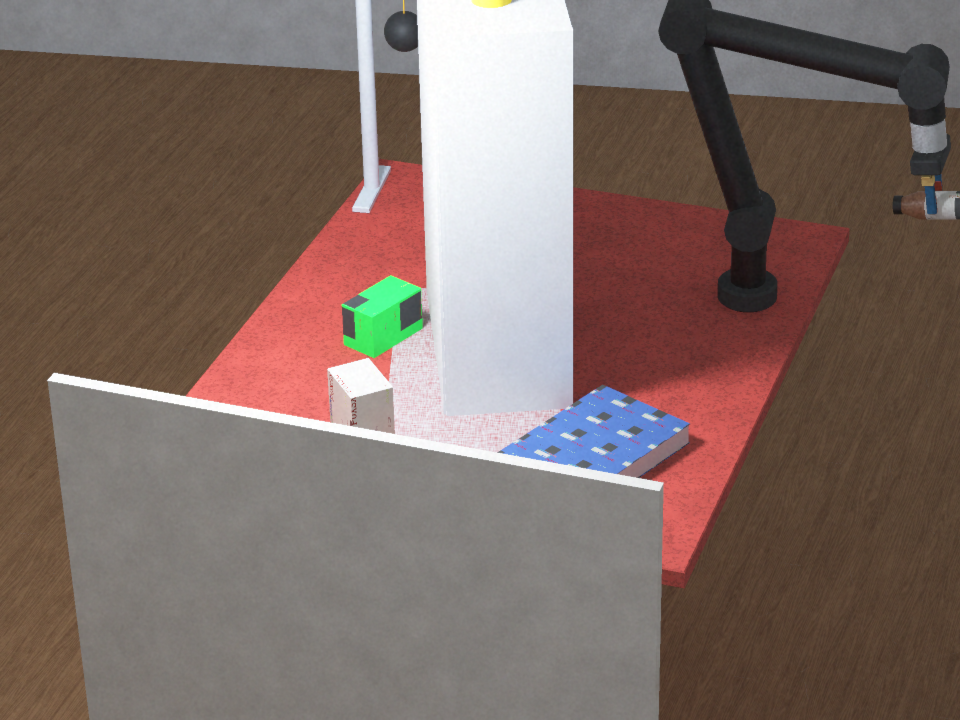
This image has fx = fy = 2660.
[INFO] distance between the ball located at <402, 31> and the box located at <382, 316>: 56 cm
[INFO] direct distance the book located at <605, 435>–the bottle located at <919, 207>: 66 cm
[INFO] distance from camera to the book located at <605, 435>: 395 cm
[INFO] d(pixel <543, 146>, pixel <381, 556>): 65 cm
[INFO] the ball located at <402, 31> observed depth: 448 cm
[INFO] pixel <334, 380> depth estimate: 385 cm
